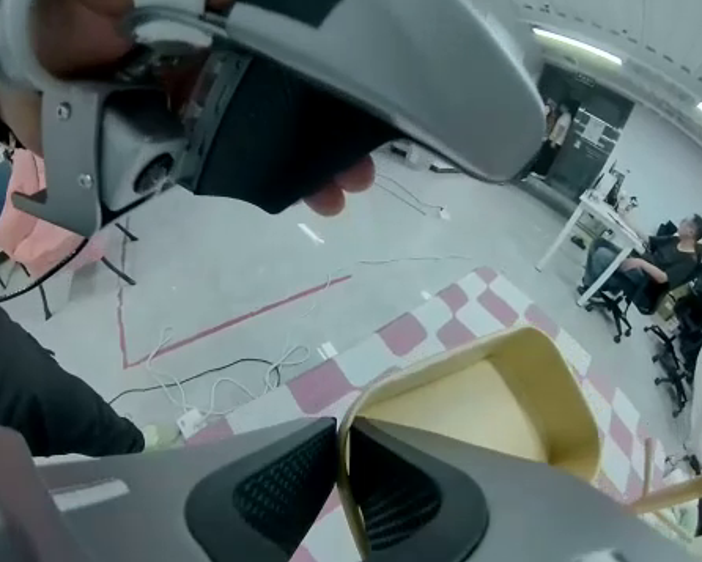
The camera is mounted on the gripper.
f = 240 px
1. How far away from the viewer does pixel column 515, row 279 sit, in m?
Approx. 1.666 metres.
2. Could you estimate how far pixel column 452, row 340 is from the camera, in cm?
Approx. 33.2 centimetres.
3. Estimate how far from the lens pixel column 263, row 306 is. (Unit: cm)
Approx. 110.3 centimetres.
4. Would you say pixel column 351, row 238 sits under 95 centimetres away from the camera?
No.
